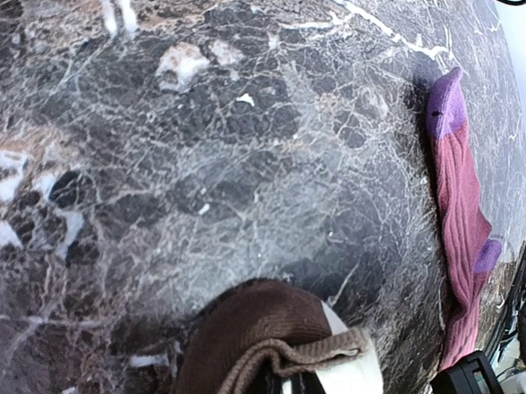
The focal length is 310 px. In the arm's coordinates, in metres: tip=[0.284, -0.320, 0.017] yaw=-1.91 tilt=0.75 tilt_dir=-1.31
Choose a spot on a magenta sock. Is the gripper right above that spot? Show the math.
Magenta sock: at (461, 215)
Where the gripper would land: (269, 357)
Offset right in the picture ≈ 0.152 m
Offset up in the picture ≈ 0.042 m
Picture right, in the arm's axes = (cos(yaw), sin(yaw)) = (cos(-1.91), sin(-1.91)) = (-0.333, -0.943)
Picture up, in the arm's axes = (-sin(yaw), cos(yaw)) = (0.943, -0.333)
Move = offset right * picture right + offset up * picture up = 0.152 * (-0.333, -0.943) + 0.042 * (0.943, -0.333) = (-0.011, -0.157) m
New position = tip + move = (0.284, -0.320) + (-0.011, -0.157) = (0.273, -0.477) m
Length of the move = sqrt((-0.011)^2 + (-0.157)^2) = 0.157 m
Lined up (within 0.02 m)? 0.157 >= 0.02, so no
